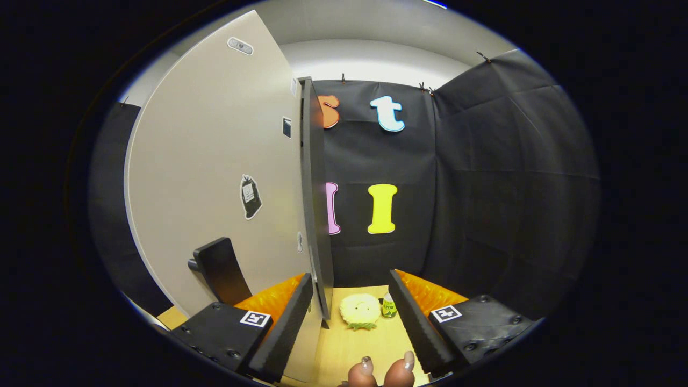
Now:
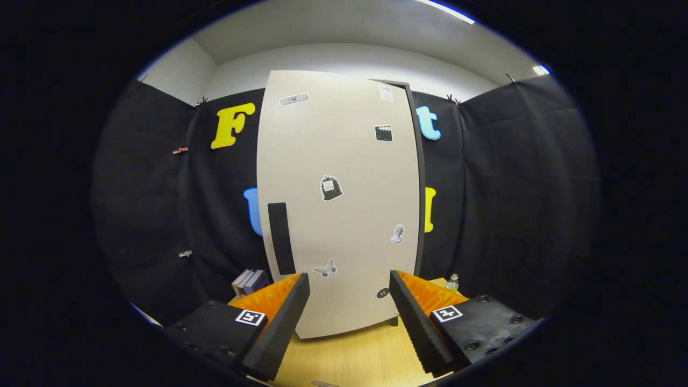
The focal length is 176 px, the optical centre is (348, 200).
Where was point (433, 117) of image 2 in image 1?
[397, 107]
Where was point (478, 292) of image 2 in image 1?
hidden
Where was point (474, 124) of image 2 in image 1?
[448, 113]
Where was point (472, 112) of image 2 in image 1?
[445, 98]
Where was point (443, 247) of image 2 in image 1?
[410, 250]
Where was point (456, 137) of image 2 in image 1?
[426, 128]
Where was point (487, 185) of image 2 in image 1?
[461, 181]
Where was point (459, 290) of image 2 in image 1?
hidden
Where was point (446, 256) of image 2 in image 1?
[415, 260]
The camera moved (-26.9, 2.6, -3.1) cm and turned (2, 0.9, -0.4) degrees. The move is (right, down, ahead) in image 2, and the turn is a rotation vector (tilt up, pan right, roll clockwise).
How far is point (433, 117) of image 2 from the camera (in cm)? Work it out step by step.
Same point in image 1: (397, 107)
Lens distortion: too large to triangulate
Depth by eye ≈ 91.8 cm
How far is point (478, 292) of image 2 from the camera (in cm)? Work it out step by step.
Same point in image 1: hidden, so can't triangulate
Depth by eye ≈ 78.3 cm
